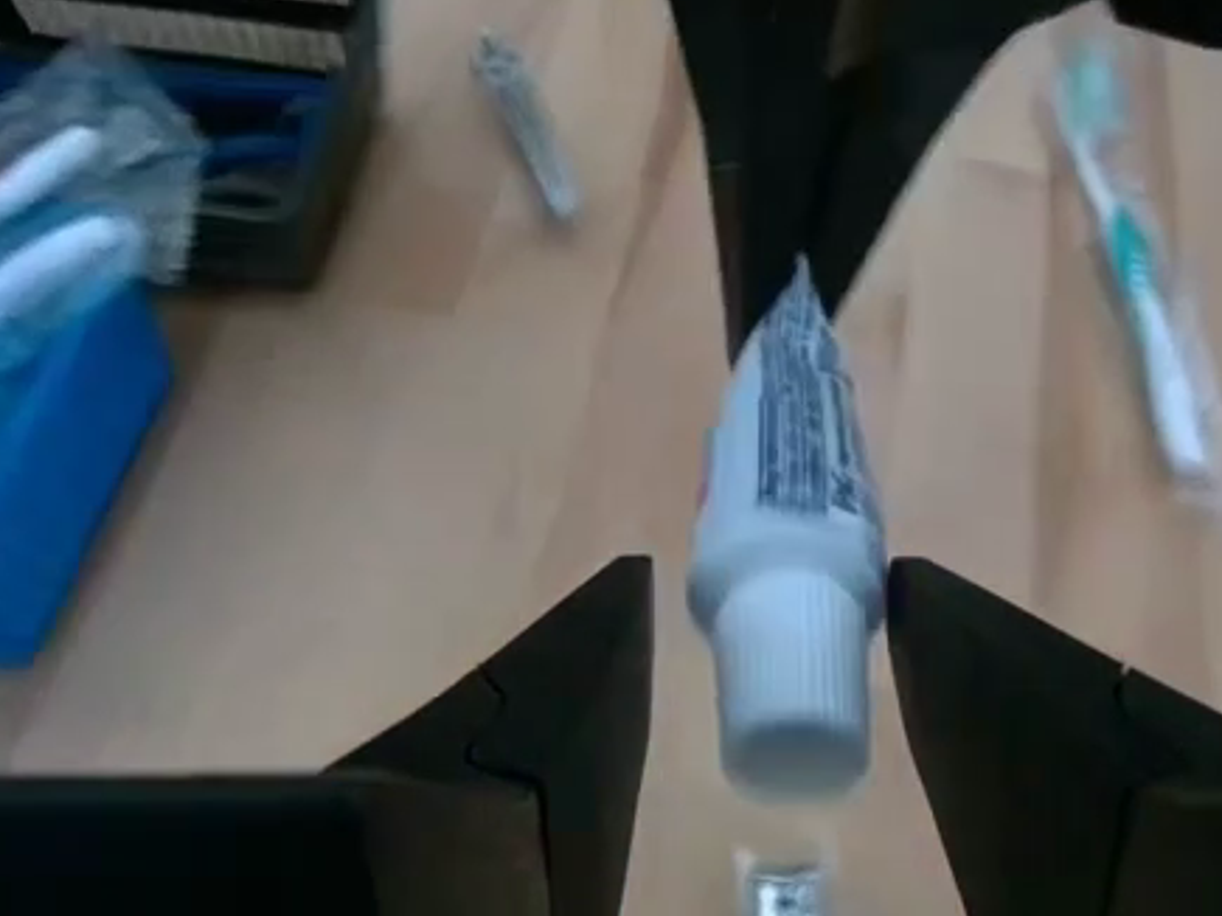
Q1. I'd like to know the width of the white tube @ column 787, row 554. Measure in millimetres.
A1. 22 millimetres

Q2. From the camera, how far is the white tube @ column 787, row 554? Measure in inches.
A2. 4.0 inches

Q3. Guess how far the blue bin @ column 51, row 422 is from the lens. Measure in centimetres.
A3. 20.1 centimetres

